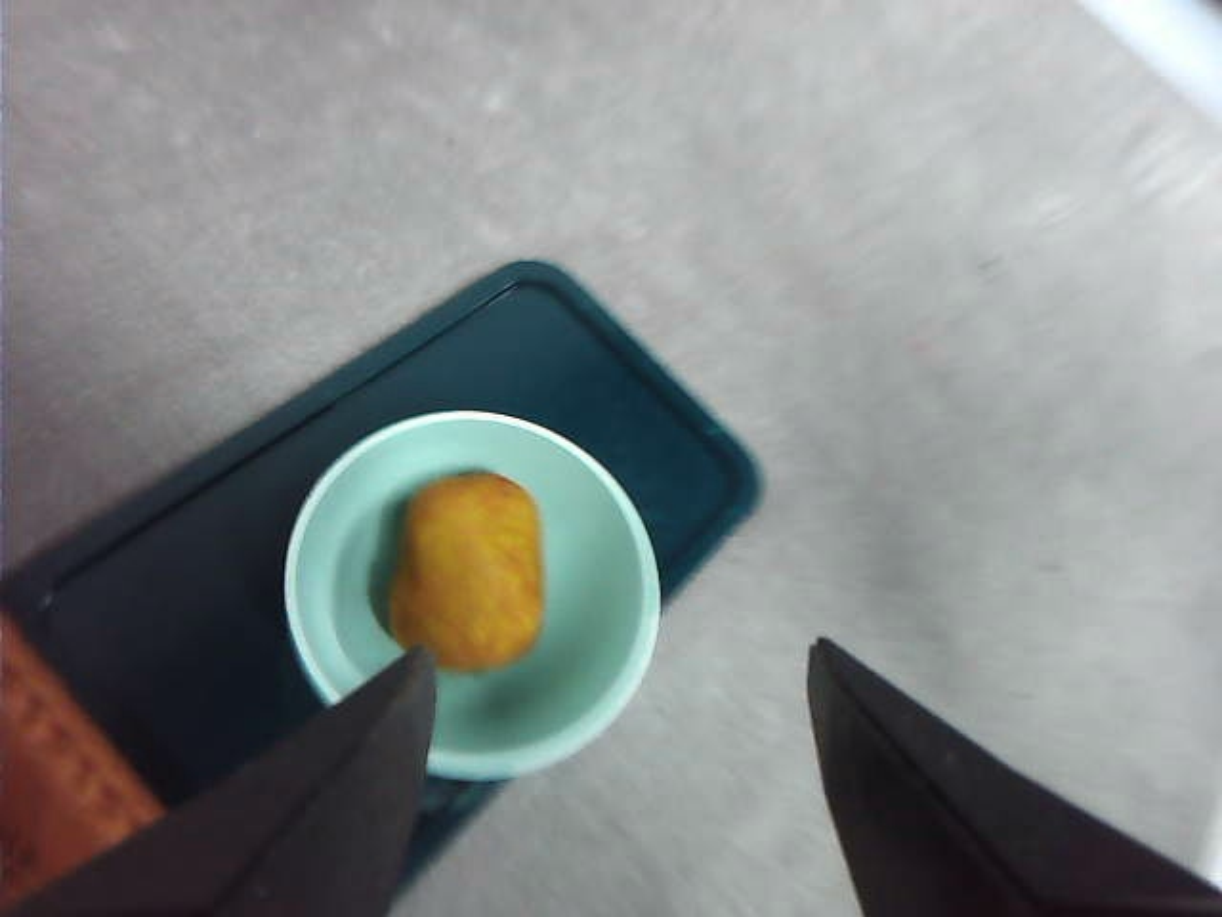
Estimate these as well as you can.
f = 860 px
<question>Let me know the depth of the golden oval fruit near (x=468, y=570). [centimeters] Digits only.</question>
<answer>30.1</answer>
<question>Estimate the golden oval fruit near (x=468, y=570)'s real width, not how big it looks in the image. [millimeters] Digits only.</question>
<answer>53</answer>
